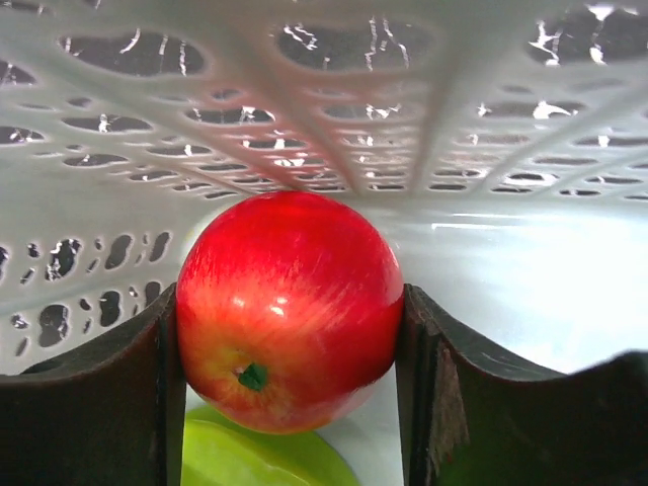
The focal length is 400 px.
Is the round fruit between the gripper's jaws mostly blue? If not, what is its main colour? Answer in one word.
Red

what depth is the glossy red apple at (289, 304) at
about 100 millimeters

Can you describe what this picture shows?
A gripper's two dark jaws are around a shiny red apple in a pale container with perforated walls, with a yellow-green object partly visible below it.

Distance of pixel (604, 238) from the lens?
about 156 millimeters

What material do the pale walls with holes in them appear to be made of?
They appear to be made of plastic.

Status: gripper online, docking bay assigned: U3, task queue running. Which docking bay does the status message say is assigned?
The assigned docking bay is U3.

